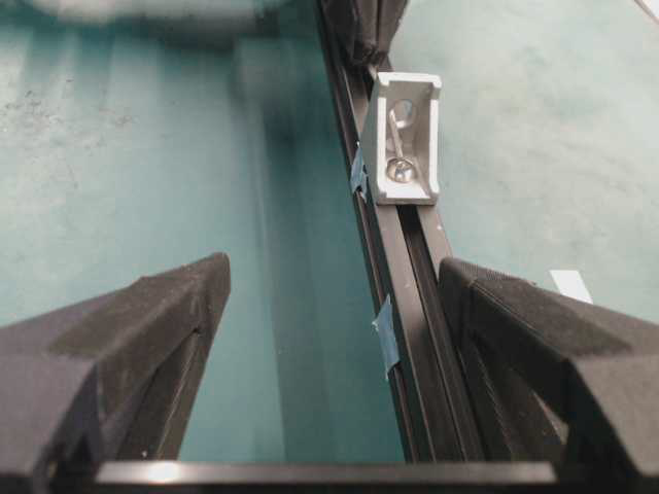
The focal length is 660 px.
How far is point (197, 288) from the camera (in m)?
0.14
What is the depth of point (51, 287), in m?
0.20
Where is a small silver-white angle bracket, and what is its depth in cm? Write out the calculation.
Pixel: (405, 139)
Edges: (398, 204), (401, 72)
Apparent span = sqrt((401 - 398)^2 + (204 - 72)^2) = 132 px
Actual span ≈ 3.8 cm
Depth = focal length * actual span / apparent span = 660 * 3.8 / 132 = 19.0 cm
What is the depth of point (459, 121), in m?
0.29
